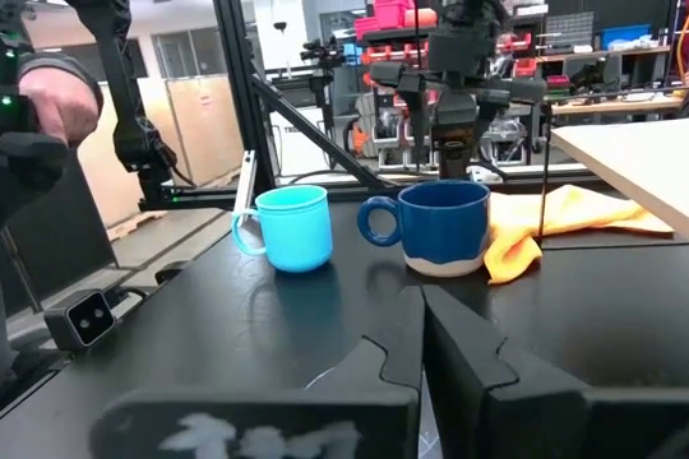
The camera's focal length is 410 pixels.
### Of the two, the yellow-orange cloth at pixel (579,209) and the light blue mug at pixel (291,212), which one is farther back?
the yellow-orange cloth

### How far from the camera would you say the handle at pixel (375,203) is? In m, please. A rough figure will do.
approx. 0.52 metres

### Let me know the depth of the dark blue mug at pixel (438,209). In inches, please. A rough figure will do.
approx. 17 inches

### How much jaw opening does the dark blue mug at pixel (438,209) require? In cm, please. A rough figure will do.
approx. 11 centimetres

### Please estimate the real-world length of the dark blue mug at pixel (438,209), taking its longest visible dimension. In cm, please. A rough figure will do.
approx. 16 centimetres

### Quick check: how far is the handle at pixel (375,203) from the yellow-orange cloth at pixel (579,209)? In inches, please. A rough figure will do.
approx. 11 inches

